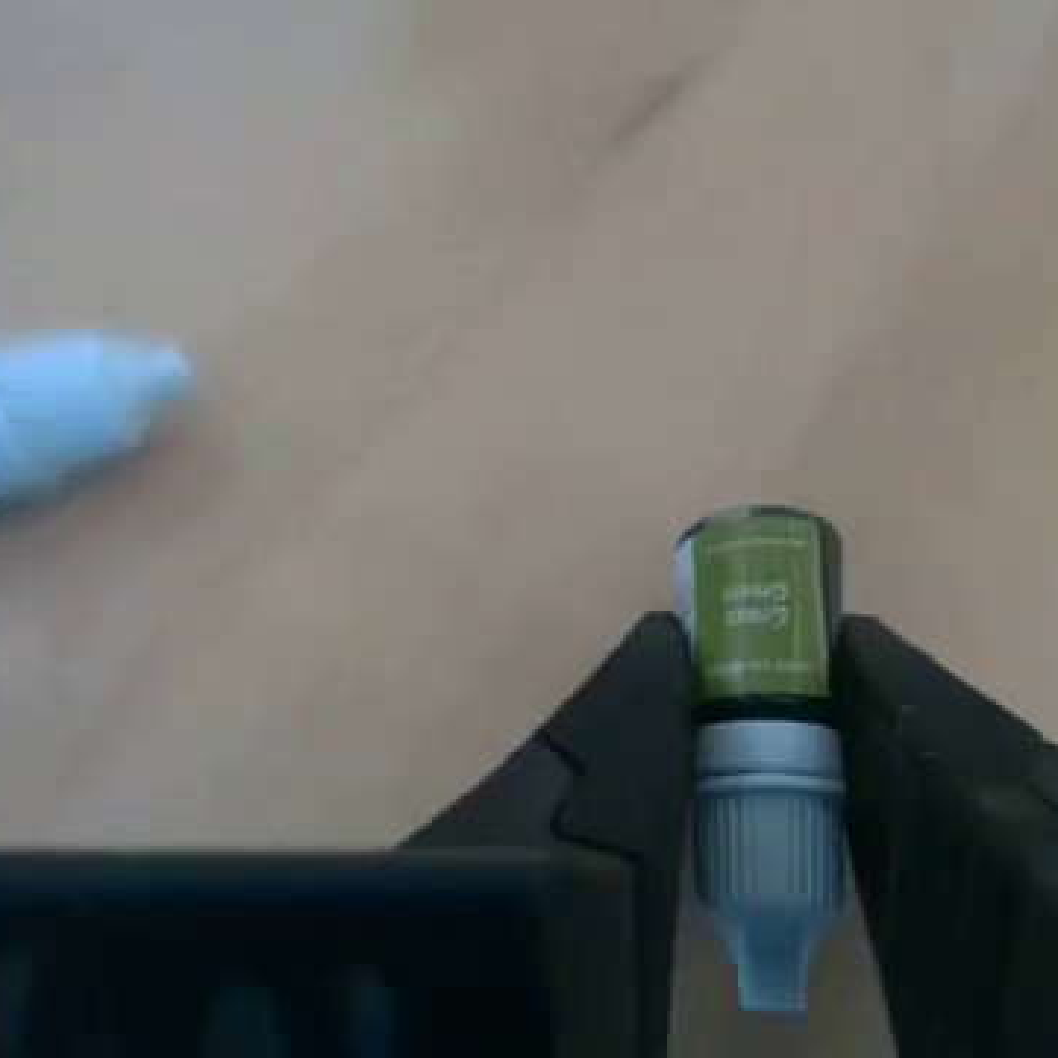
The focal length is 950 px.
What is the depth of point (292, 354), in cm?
12.6
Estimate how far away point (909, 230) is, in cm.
14.2
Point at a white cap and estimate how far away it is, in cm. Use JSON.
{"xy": [51, 398], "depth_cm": 10.6}
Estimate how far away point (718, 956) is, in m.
0.10
